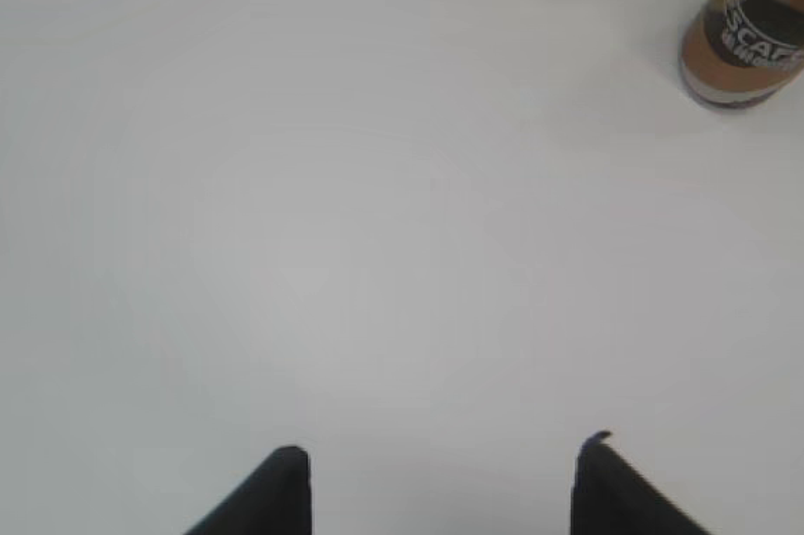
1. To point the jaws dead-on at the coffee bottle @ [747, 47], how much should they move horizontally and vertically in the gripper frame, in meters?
0.137m to the right, 0.072m up
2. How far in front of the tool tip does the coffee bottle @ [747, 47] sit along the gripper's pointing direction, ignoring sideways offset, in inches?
9.2in
